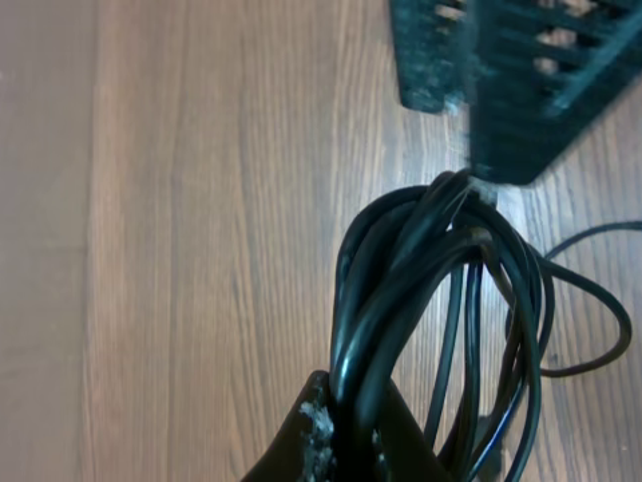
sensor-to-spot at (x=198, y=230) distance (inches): 19.9
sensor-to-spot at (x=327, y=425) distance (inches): 2.8
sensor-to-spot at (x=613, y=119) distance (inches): 11.9
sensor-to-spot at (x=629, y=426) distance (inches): 11.4
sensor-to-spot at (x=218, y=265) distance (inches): 19.3
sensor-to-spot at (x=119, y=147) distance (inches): 23.0
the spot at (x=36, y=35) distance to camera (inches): 22.1
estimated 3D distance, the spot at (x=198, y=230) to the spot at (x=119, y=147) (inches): 7.0
